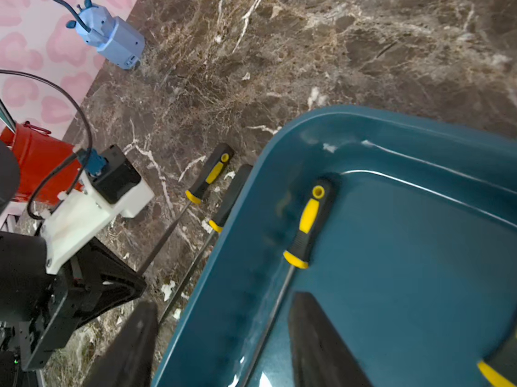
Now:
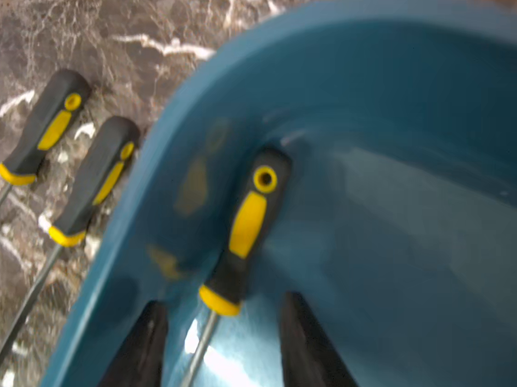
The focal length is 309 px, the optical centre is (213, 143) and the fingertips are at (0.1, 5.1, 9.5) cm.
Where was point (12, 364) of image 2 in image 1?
[180, 304]
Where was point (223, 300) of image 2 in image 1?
[298, 259]
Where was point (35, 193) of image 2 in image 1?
[201, 208]
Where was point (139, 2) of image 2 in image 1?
[262, 109]
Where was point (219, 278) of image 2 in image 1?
[295, 247]
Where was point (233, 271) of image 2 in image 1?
[301, 241]
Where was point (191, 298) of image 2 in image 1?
[278, 259]
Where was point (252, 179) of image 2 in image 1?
[311, 192]
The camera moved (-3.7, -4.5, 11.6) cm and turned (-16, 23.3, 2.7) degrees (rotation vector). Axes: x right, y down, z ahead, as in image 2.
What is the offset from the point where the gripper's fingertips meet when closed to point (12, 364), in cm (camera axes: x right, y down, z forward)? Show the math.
Match in image 1: (180, 304)
Lens distortion: small
Without the rotation = (180, 304) rotated by (16, -23.3, -2.7) degrees = (56, 222)
Disparity in y = 222 - 364 = -142 px
Pixels from centre = 222 - 143 = 79 px
Depth = (focal length * move down - pixels from centre * move ahead) / disparity = (309 * (-4.5) - 79 * 11.6) / (-142) = (-1390.5 - 916.4) / (-142) = -2306.9 / (-142) = 16.2 cm
Right of the camera ~ -10.6 cm
Down from the camera ~ 10.8 cm
From the fingertips = (right, down, depth) - fingertips = (-10.6, 10.8, 16.2) - (0.1, 5.1, 9.5) = (-10.7, 5.7, 6.7) cm
If I closed now, would that point be between the fingertips? no
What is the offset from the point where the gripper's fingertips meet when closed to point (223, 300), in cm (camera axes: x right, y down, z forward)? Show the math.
Match in image 1: (298, 259)
Lens distortion: small
Without the rotation = (298, 259) rotated by (16, -23.3, -2.7) degrees = (171, 164)
Disparity in y = 164 - 300 = -136 px
Pixels from centre = 164 - 143 = 21 px
Depth = (focal length * move down - pixels from centre * move ahead) / disparity = (309 * (-4.5) - 21 * 11.6) / (-136) = (-1390.5 - 243.6) / (-136) = -1634.1 / (-136) = 12.0 cm
Right of the camera ~ 0.4 cm
Down from the camera ~ 5.7 cm
From the fingertips = (right, down, depth) - fingertips = (0.4, 5.7, 12.0) - (0.1, 5.1, 9.5) = (0.3, 0.6, 2.5) cm
If I closed now, would that point be between the fingertips? no
